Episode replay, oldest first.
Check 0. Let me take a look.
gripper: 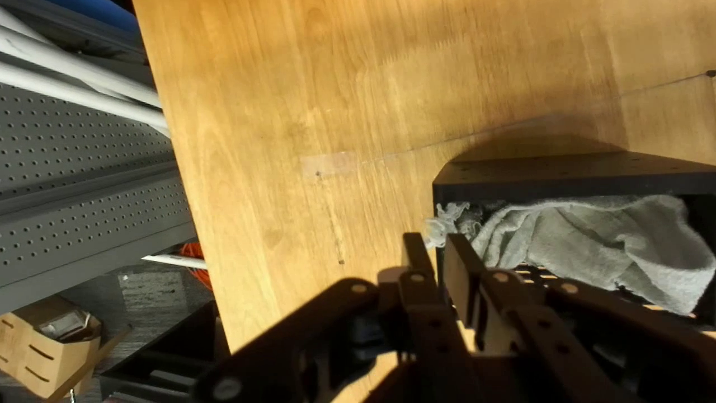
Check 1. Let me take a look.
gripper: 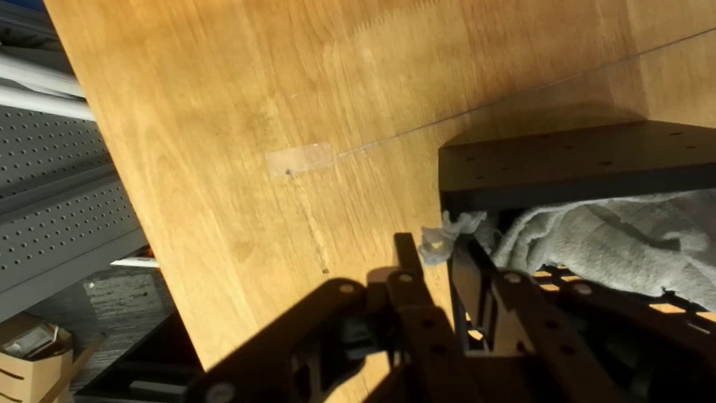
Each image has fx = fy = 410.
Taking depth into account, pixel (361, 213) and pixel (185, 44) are 0.185 metres apart.
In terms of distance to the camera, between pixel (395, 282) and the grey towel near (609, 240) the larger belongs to the grey towel near (609, 240).
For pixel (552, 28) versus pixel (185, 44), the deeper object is pixel (185, 44).
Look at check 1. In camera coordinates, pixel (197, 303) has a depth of 0.372 metres.
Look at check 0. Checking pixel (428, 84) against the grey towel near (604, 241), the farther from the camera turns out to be pixel (428, 84).
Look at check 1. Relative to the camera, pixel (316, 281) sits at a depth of 0.344 metres.
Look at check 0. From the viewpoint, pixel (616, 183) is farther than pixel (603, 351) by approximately 0.084 metres.
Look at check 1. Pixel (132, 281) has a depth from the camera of 1.468 metres.
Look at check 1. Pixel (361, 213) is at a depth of 0.321 metres.
